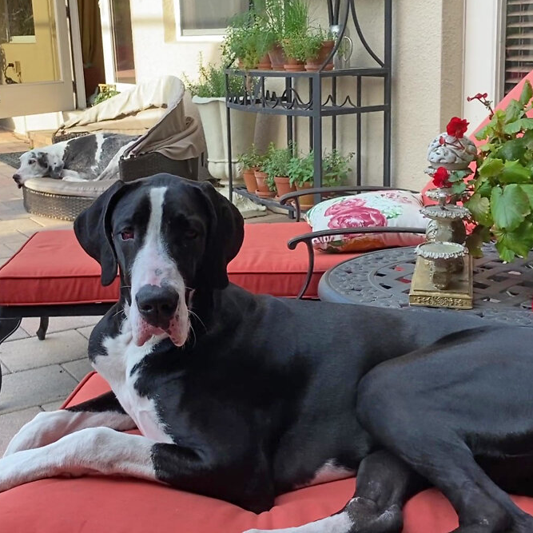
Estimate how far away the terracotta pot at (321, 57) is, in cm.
553.9
